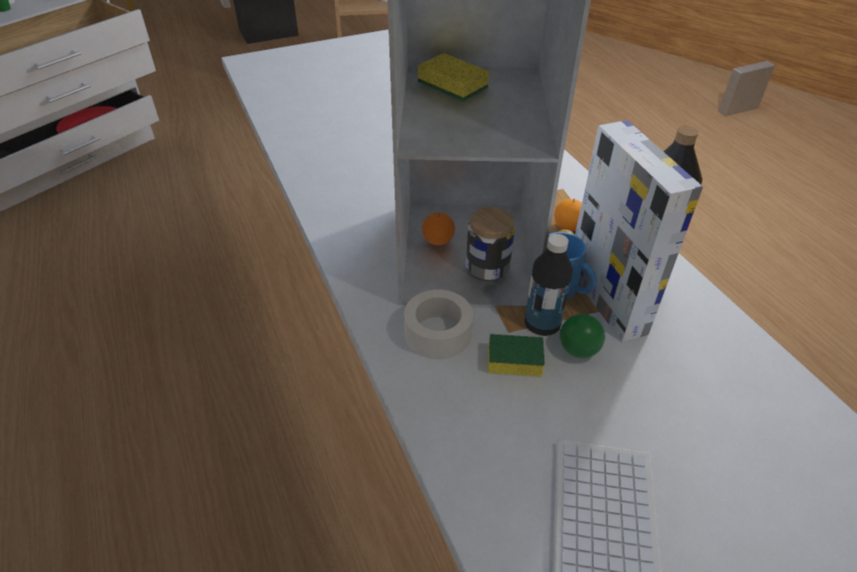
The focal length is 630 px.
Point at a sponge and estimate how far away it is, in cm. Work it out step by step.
Position in the image: (453, 76)
Endpoints: (420, 64), (484, 89)
Size in pixels = sqrt((484 - 420)**2 + (89 - 64)**2) = 69 px
Actual size ~ 11.4 cm
Depth = focal length * actual size / size in pixels = 630 * 11.4 / 69 = 104.1 cm
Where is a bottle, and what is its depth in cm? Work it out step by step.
Position in the image: (549, 288)
Endpoints: (530, 281), (569, 288)
Size in pixels = sqrt((569 - 530)**2 + (288 - 281)**2) = 40 px
Actual size ~ 6.1 cm
Depth = focal length * actual size / size in pixels = 630 * 6.1 / 40 = 96.1 cm
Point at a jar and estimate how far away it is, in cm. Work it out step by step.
Position in the image: (489, 243)
Endpoints: (487, 279), (493, 207)
Size in pixels = sqrt((493 - 487)**2 + (279 - 207)**2) = 72 px
Actual size ~ 12.9 cm
Depth = focal length * actual size / size in pixels = 630 * 12.9 / 72 = 112.9 cm
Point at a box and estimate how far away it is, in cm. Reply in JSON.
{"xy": [632, 226], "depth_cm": 95.2}
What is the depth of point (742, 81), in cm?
272.4
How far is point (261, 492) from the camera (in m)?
1.509
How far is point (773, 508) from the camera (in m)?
0.847
